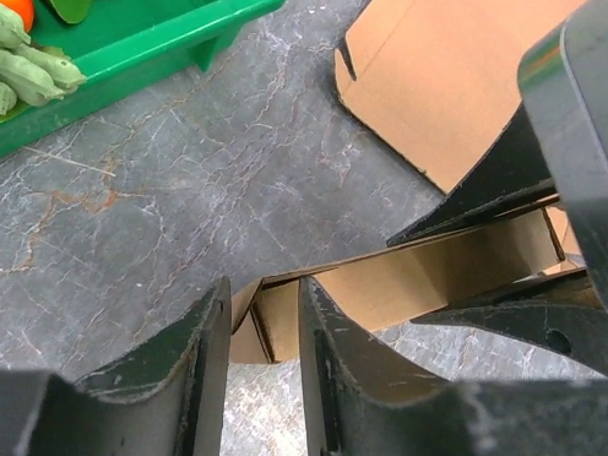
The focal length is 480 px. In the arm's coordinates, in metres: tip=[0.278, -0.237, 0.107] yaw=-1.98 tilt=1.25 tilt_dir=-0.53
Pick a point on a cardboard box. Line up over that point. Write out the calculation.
Cardboard box: pixel (383, 288)
Where the gripper would land: (262, 290)
Offset right in the image ~ 0.048 m
Offset up in the image ~ 0.005 m
Image right, in the arm's axes = (cos(yaw), sin(yaw)) = (cos(-1.98), sin(-1.98)) = (-0.398, -0.917)
Image up, in the arm's axes = (-sin(yaw), cos(yaw)) = (0.917, -0.398)
Move = offset right * image right + offset up * image up = 0.048 * (-0.398, -0.917) + 0.005 * (0.917, -0.398) = (-0.015, -0.046) m
Goal = tip + move = (0.278, -0.237) + (-0.015, -0.046) = (0.263, -0.283) m
Distance to move = sqrt((-0.015)**2 + (-0.046)**2) = 0.048 m
Lined up before the move (within 0.02 m)? 0.048 >= 0.02, so no
